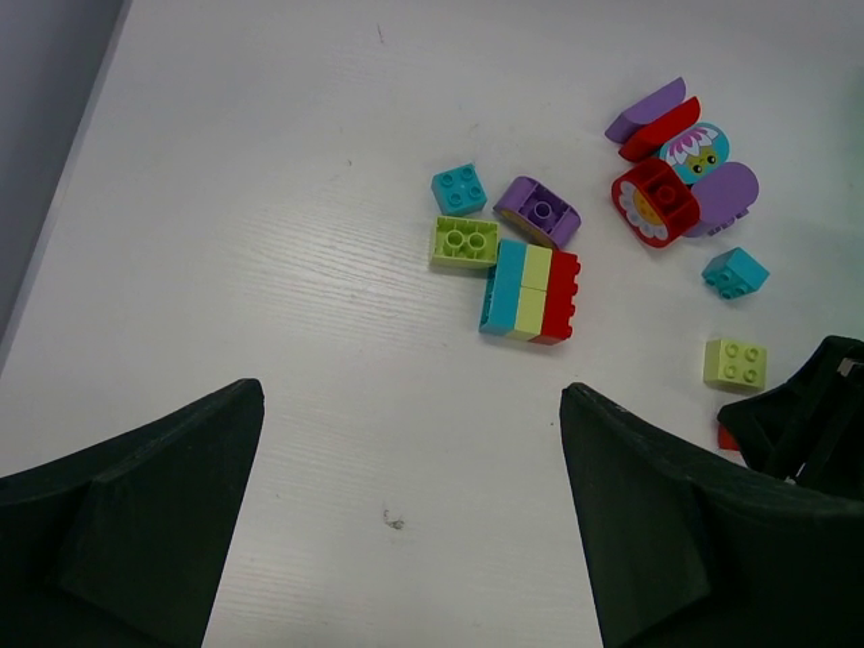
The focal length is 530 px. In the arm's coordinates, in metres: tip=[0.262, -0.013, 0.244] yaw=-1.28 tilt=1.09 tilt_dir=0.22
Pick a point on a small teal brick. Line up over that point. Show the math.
Small teal brick: at (456, 188)
Where the gripper would land: (376, 421)
Error right in the picture ≈ 0.054 m
Error up in the picture ≈ 0.170 m
Picture right, in the arm's axes = (cos(yaw), sin(yaw)) = (cos(-1.28), sin(-1.28)) = (0.287, -0.958)
Picture up, in the arm's axes = (-sin(yaw), cos(yaw)) = (0.958, 0.287)
Move = error right · picture right + error up · picture up = 0.054 · (0.287, -0.958) + 0.170 · (0.958, 0.287) = (0.178, -0.003) m
Target = tip + move = (0.262, -0.013) + (0.178, -0.003) = (0.440, -0.016) m
Length of the move = √(0.178² + (-0.003)²) = 0.178 m
Lined up before the move (within 0.02 m)? 0.178 ≥ 0.02, so no
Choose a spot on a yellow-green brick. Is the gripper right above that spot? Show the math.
Yellow-green brick: at (736, 365)
Where the gripper would land: (376, 421)
Error right in the picture ≈ 0.264 m
Error up in the picture ≈ 0.043 m
Picture right, in the arm's axes = (cos(yaw), sin(yaw)) = (cos(-1.28), sin(-1.28)) = (0.287, -0.958)
Picture up, in the arm's axes = (-sin(yaw), cos(yaw)) = (0.958, 0.287)
Move = error right · picture right + error up · picture up = 0.264 · (0.287, -0.958) + 0.043 · (0.958, 0.287) = (0.117, -0.241) m
Target = tip + move = (0.262, -0.013) + (0.117, -0.241) = (0.379, -0.254) m
Length of the move = √(0.117² + (-0.241)²) = 0.268 m
Lined up (within 0.02 m)? 0.268 ≥ 0.02, so no
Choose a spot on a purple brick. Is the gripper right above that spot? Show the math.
Purple brick: at (527, 205)
Where the gripper would land: (376, 421)
Error right in the picture ≈ 0.109 m
Error up in the picture ≈ 0.162 m
Picture right, in the arm's axes = (cos(yaw), sin(yaw)) = (cos(-1.28), sin(-1.28)) = (0.287, -0.958)
Picture up, in the arm's axes = (-sin(yaw), cos(yaw)) = (0.958, 0.287)
Move = error right · picture right + error up · picture up = 0.109 · (0.287, -0.958) + 0.162 · (0.958, 0.287) = (0.186, -0.058) m
Target = tip + move = (0.262, -0.013) + (0.186, -0.058) = (0.448, -0.071) m
Length of the move = √(0.186² + (-0.058)²) = 0.195 m
Lined up (within 0.02 m)? 0.195 ≥ 0.02, so no
